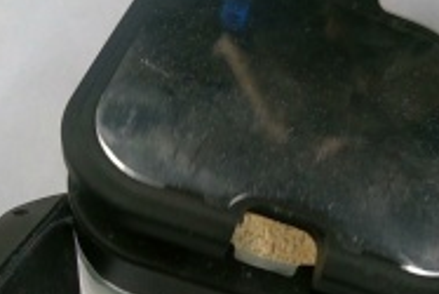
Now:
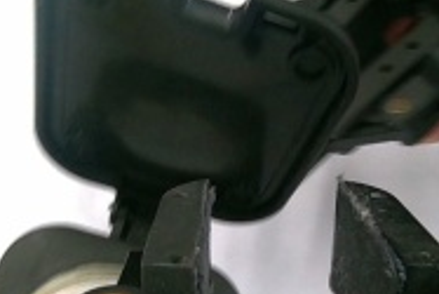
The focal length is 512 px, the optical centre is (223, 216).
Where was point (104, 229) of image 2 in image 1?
hidden
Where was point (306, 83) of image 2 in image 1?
moved
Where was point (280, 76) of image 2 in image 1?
moved
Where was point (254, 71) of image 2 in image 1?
moved
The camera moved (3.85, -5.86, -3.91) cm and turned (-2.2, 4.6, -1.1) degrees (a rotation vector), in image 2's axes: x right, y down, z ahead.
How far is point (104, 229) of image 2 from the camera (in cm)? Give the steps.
In image 1: hidden, so can't triangulate
Depth ~ 24.4 cm
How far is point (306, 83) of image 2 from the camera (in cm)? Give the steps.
In image 1: it moved, so can't triangulate
Depth ~ 11.5 cm
